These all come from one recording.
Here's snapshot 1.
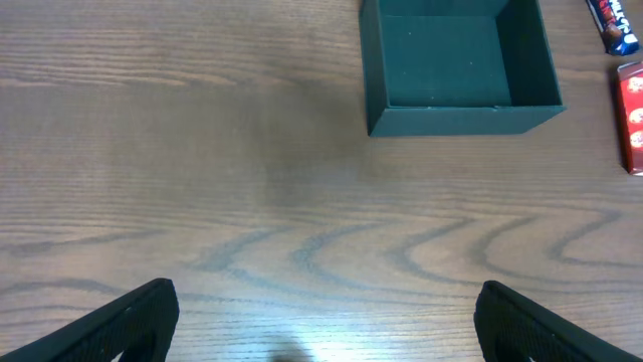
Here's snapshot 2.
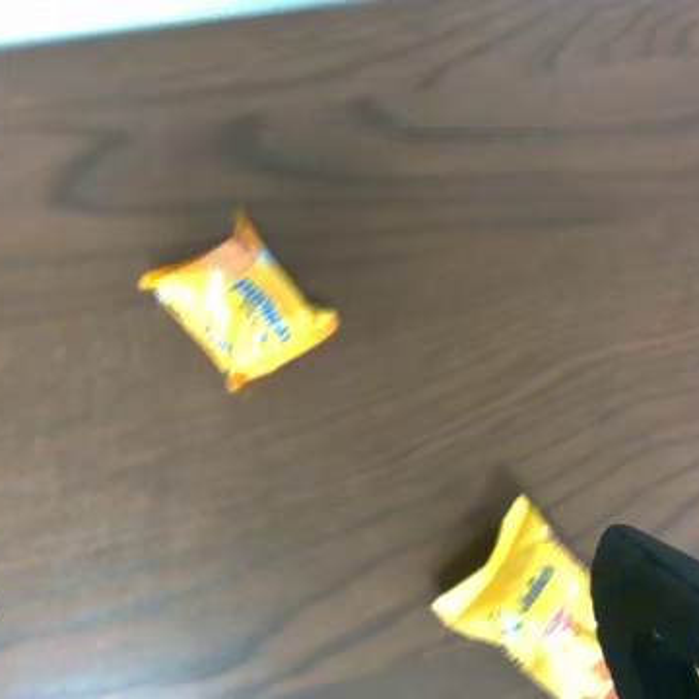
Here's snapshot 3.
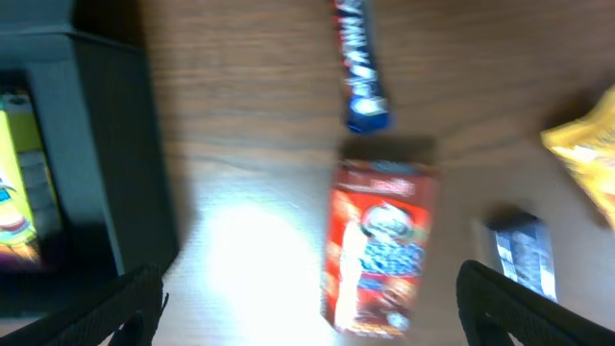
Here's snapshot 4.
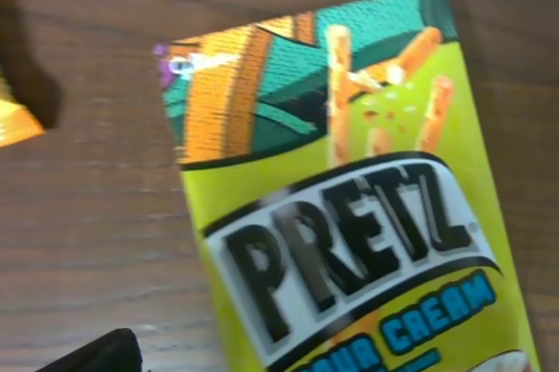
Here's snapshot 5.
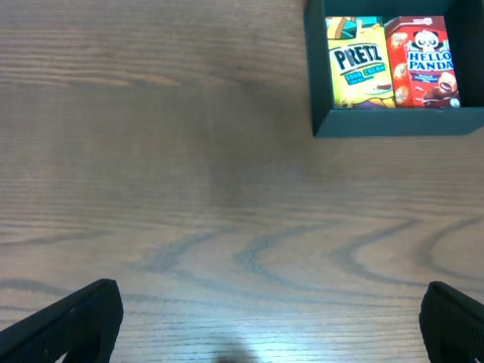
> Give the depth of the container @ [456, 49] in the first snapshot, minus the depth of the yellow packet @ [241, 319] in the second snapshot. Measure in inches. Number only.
5.9
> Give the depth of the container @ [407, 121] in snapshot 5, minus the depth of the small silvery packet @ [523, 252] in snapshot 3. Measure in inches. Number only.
4.2
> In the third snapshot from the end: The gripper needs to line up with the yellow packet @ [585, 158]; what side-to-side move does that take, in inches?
8.6 to the right
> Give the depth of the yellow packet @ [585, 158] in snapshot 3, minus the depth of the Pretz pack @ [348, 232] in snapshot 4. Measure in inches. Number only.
5.3
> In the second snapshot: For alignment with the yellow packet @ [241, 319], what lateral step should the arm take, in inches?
0.7 to the left
